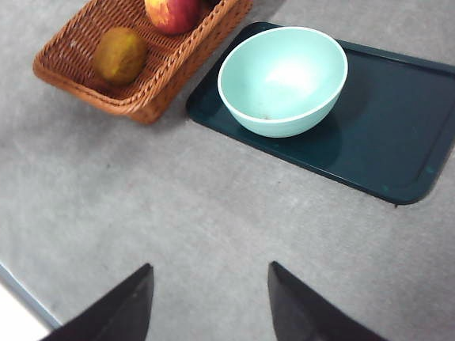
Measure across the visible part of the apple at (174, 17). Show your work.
True span: about 6.3 cm
Endpoints: (149, 17), (199, 17)
Span in pixels = 199 - 149 = 50 px
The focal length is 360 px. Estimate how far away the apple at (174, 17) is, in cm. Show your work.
Distance = focal length * true span / span in pixels = 360 * 6.3 / 50 = 45.4 cm
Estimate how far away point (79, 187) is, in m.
0.411
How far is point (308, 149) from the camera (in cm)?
35.6
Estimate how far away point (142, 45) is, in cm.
42.5
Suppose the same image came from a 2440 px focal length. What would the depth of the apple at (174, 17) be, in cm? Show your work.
Distance = focal length * true span / span in pixels = 2440 * 6.3 / 50 = 307.4 cm
